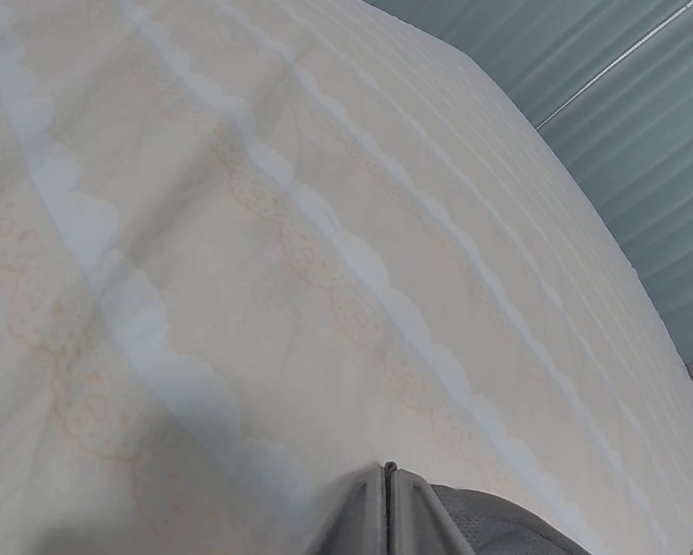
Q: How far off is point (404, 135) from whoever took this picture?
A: Approx. 9.0 inches.
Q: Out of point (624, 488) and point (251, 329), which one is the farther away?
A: Point (624, 488).
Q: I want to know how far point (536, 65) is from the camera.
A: Approx. 38.4 inches.
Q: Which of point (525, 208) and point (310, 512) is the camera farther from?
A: Point (525, 208).
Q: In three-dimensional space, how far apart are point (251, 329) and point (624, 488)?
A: Approx. 11.1 inches.
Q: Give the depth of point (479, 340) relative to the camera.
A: Approx. 5.9 inches.
